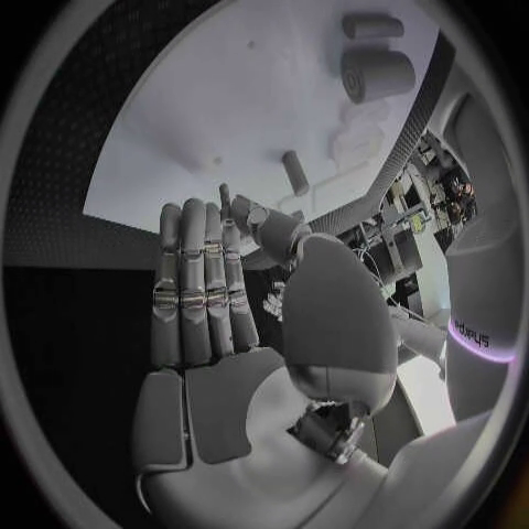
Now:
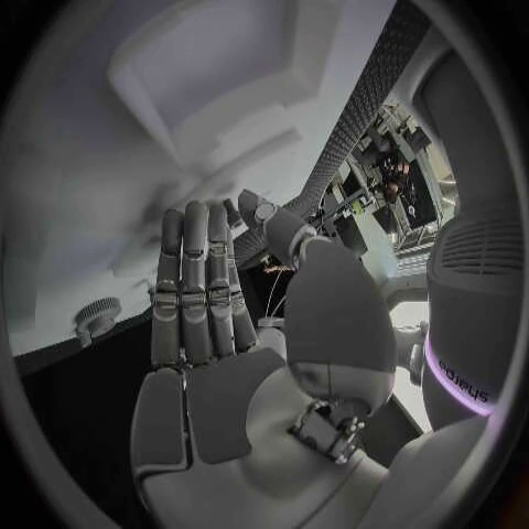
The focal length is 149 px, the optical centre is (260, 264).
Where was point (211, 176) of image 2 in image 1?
[335, 162]
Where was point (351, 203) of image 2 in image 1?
[410, 216]
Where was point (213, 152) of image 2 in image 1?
[341, 152]
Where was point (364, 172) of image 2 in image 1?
[427, 187]
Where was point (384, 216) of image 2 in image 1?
[444, 238]
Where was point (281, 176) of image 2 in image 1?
[360, 171]
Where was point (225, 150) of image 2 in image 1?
[344, 152]
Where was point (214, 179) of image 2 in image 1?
[335, 163]
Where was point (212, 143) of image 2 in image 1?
[342, 148]
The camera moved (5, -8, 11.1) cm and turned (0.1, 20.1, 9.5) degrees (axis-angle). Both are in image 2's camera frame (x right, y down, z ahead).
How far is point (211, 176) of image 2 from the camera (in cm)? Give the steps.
Match in image 1: (335, 162)
Lens distortion: too large to triangulate
Depth by eye ≈ 8.6 cm
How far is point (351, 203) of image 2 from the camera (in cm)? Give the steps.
Match in image 1: (410, 216)
Lens distortion: too large to triangulate
Depth by eye ≈ 112.0 cm
